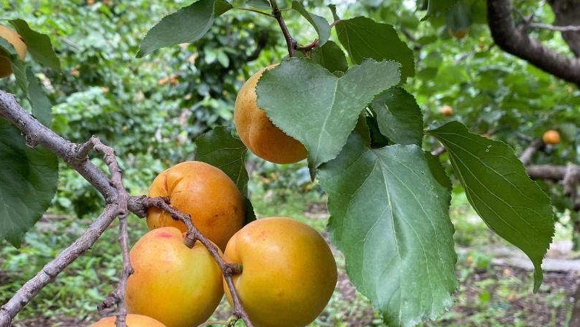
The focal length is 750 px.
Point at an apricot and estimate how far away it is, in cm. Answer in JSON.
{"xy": [282, 272], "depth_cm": 35.8}
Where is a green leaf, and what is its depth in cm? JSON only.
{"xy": [392, 230], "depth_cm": 33.4}
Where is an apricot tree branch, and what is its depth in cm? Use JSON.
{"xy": [126, 256], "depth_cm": 29.5}
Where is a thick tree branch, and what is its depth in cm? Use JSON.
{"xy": [38, 286], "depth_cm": 31.5}
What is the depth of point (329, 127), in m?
0.33
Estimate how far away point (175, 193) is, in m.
0.41
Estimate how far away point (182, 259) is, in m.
0.36
